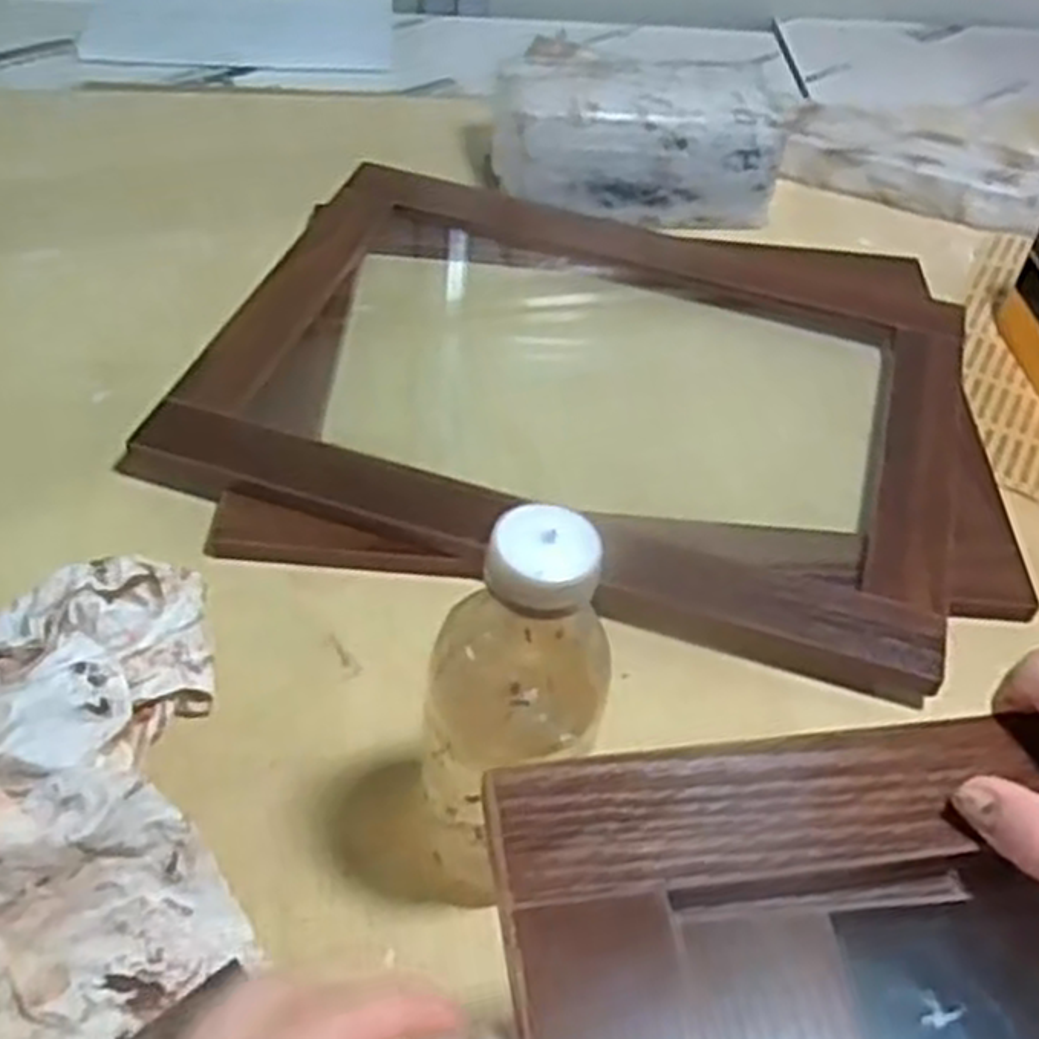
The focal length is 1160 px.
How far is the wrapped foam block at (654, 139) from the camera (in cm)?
92.2
